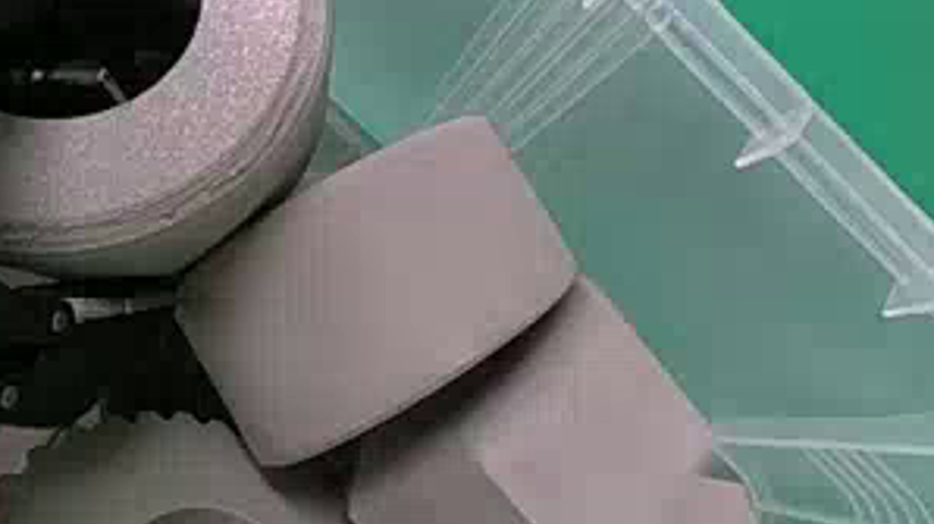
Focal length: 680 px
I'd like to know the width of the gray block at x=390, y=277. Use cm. I'd estimate 5.0 centimetres.
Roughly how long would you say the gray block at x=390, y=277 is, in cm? 8.6 centimetres or so.
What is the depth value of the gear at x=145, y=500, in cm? Close to 14.4 centimetres.
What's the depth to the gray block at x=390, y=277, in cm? 14.5 centimetres from the camera.
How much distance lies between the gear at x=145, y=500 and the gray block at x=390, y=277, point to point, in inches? 2.8 inches
